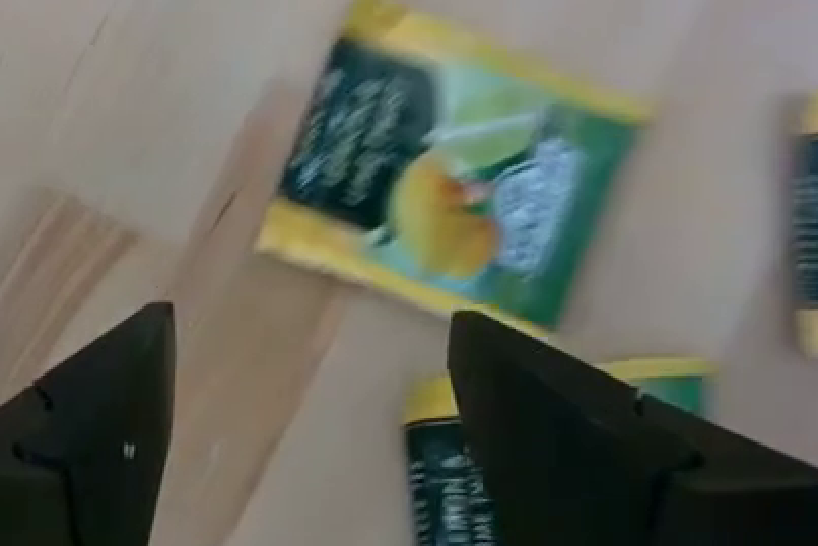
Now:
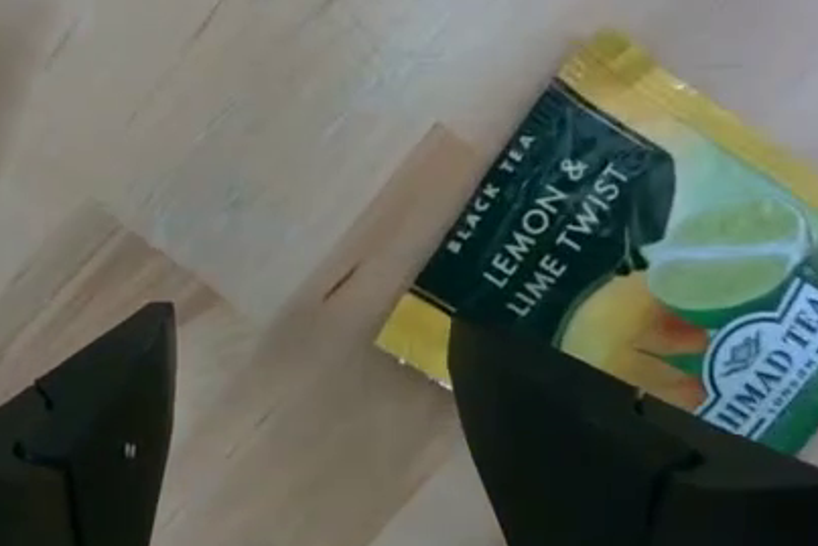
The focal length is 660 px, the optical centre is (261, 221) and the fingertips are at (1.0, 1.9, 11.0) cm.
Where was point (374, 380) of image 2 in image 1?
[266, 276]
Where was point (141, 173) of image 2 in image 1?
[67, 151]
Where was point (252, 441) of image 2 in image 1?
[189, 344]
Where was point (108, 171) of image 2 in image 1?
[43, 155]
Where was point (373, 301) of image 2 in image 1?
[253, 214]
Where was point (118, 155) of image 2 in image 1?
[48, 142]
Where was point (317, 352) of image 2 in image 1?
[219, 262]
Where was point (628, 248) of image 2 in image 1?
[416, 138]
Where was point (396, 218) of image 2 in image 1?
[256, 147]
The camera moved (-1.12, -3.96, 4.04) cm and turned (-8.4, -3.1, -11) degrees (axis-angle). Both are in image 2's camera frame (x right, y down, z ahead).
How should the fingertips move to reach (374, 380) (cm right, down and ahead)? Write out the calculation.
Same point in image 1: (266, 276)
Lens distortion: small
Without the rotation = (266, 276) rotated by (8.4, 3.1, 11) degrees = (300, 183)
Parallax in y = 183 - 380 = -197 px
Pixels from centre = 183 - 221 = -38 px
Depth = (focal length × move down - pixels from centre × move ahead) / parallax = (660 × (-3.96) - (-38) × 4.04) / (-197) = (-2613.6 - (-153.52)) / (-197) = -2460.08 / (-197) = 12.5 cm
Right of the camera = (x - centre x) × depth / focal length = (374 - 261) × 12.5 / 660 = 2.1 cm
Down from the camera = (y - centre y) × depth / focal length = (380 - 221) × 12.5 / 660 = 3.0 cm
From the fingertips = (right, down, depth) - fingertips = (2.1, 3.0, 12.5) - (1.0, 1.9, 11.0) = (1.1, 1.1, 1.5) cm
Between the fingers? maybe
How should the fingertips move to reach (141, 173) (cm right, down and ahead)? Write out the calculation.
Same point in image 1: (67, 151)
Lens distortion: small
Without the rotation = (67, 151) rotated by (8.4, 3.1, 11) degrees = (126, 20)
Parallax in y = 20 - 173 = -153 px
Pixels from centre = 20 - 221 = -201 px
Depth = (focal length × move down - pixels from centre × move ahead) / parallax = (660 × (-3.96) - (-201) × 4.04) / (-153) = (-2613.6 - (-812.04)) / (-153) = -1801.56 / (-153) = 11.8 cm
Right of the camera = (x - centre x) × depth / focal length = (141 - 261) × 11.8 / 660 = -2.1 cm
Down from the camera = (y - centre y) × depth / focal length = (173 - 221) × 11.8 / 660 = -0.9 cm
From the fingertips = (right, down, depth) - fingertips = (-2.1, -0.9, 11.8) - (1.0, 1.9, 11.0) = (-3.1, -2.8, 0.8) cm
Between the fingers? no
